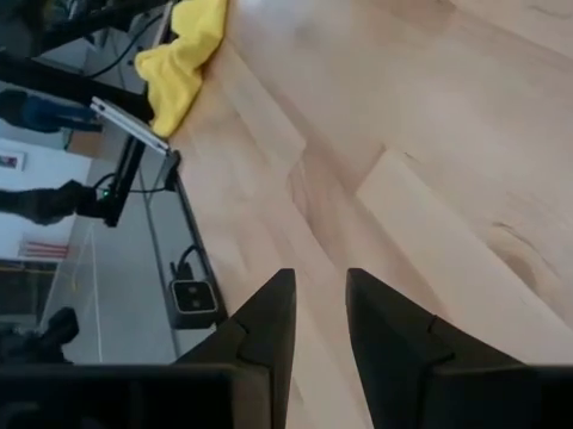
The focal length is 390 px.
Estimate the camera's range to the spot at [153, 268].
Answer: Approximately 300.8 centimetres.
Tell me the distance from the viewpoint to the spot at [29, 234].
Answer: Approximately 530.3 centimetres.
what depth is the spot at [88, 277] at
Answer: Approximately 466.1 centimetres.
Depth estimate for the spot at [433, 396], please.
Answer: Approximately 6.0 centimetres.
